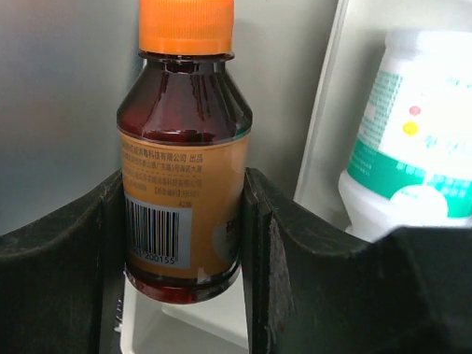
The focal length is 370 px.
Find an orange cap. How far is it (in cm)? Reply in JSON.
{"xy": [180, 24], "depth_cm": 10.0}
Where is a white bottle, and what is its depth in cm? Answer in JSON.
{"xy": [428, 148], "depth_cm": 11.1}
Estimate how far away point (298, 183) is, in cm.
16.7
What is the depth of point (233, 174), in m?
0.116
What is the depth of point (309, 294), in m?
0.056
